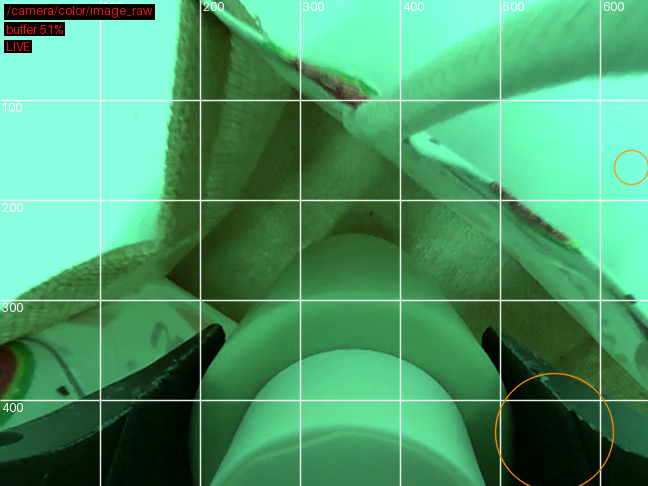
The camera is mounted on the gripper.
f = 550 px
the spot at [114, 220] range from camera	28.9cm
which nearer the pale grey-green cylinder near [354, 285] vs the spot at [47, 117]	The pale grey-green cylinder near [354, 285]
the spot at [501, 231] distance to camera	20.8cm
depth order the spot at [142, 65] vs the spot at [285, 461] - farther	The spot at [142, 65]
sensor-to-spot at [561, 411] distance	8.7cm
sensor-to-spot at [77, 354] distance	17.3cm
